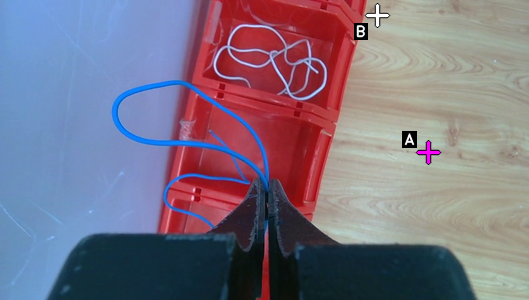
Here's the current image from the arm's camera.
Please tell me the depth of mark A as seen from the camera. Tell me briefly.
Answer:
Mark A sits 15 inches from the camera.
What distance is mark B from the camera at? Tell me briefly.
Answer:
Relative to the camera, mark B sits at a depth of 15 inches.
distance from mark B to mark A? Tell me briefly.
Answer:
Mark B and mark A are 8 inches apart.
